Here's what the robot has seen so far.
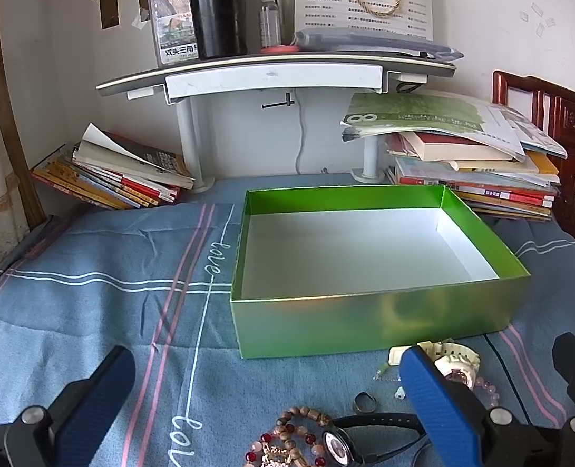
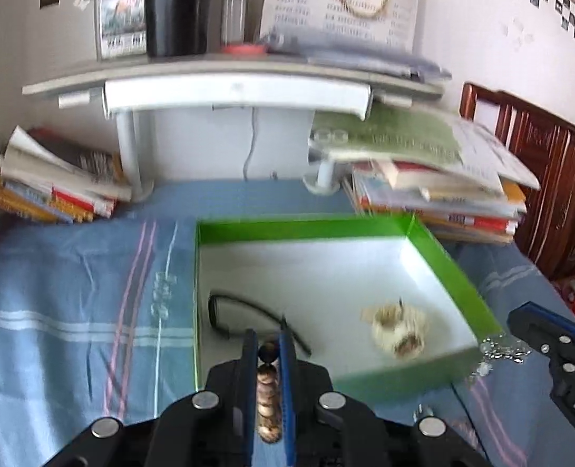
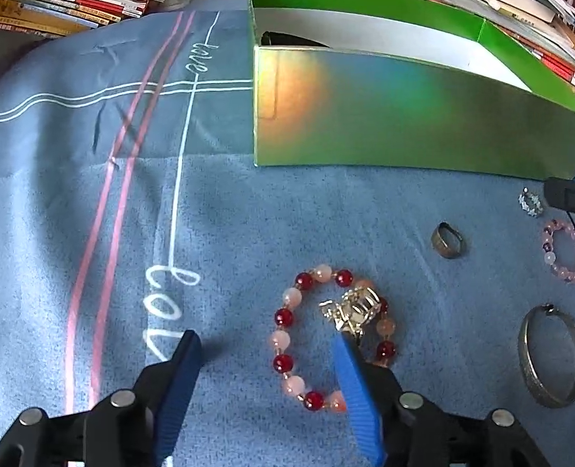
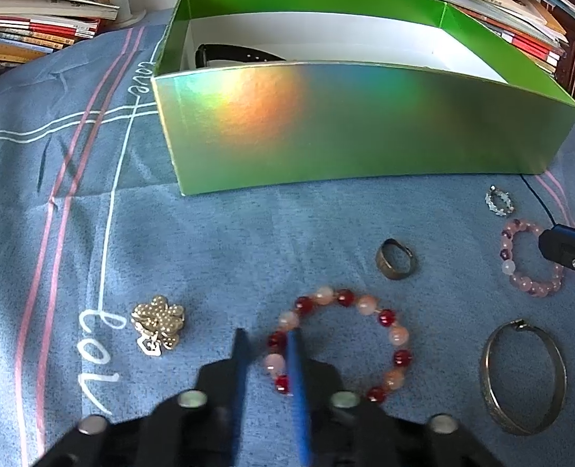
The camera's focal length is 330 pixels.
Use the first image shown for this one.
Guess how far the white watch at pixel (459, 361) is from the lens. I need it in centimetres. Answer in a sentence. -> The range from the camera to the white watch at pixel (459, 361) is 20.6 cm.
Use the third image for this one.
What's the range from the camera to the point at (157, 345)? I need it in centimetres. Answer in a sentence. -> Seen from the camera, the point at (157, 345) lies at a depth of 12.1 cm.
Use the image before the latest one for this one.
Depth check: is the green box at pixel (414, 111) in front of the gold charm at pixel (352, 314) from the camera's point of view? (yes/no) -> no
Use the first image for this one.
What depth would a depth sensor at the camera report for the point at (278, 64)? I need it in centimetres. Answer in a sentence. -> The distance between the camera and the point at (278, 64) comes out to 32.3 cm.
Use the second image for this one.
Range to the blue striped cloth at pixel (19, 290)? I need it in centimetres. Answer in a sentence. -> The range from the camera to the blue striped cloth at pixel (19, 290) is 30.7 cm.
